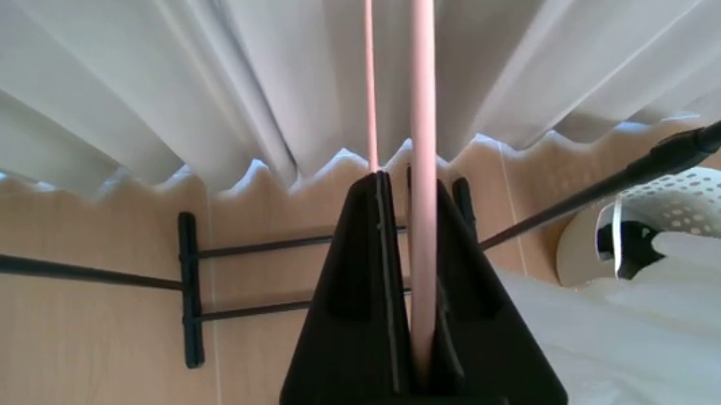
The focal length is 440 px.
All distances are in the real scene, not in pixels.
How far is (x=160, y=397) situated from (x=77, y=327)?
285mm

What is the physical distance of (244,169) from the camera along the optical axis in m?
1.197

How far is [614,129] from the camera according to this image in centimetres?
127.4

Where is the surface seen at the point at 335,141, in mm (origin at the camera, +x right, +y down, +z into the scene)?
(-59, -144, 1042)

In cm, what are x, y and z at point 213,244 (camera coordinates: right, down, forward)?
(-39.4, 11.2, 118.3)

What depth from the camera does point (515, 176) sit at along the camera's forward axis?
1.228m

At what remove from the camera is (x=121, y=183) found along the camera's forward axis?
1.232 meters

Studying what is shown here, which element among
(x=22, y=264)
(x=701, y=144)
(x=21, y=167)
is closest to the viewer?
(x=701, y=144)

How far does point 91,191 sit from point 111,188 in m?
0.050

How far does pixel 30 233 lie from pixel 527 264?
4.378 ft

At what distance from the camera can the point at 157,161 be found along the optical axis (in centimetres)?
108.5

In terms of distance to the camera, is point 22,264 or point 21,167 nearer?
point 22,264

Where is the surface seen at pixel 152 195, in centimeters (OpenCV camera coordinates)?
(-57.6, -1.9, 122.1)

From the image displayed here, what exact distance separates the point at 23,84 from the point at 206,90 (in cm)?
27.3

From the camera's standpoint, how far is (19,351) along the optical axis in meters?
1.097

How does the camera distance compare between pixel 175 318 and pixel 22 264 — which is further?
pixel 175 318

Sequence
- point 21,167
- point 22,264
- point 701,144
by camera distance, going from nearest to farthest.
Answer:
point 701,144 → point 22,264 → point 21,167

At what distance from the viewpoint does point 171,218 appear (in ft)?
3.948

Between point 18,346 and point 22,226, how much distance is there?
1.034ft

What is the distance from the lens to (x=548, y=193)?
3.999ft

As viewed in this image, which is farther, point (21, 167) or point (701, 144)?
point (21, 167)

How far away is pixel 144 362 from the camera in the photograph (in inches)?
42.88

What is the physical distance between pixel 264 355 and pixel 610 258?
0.835 metres
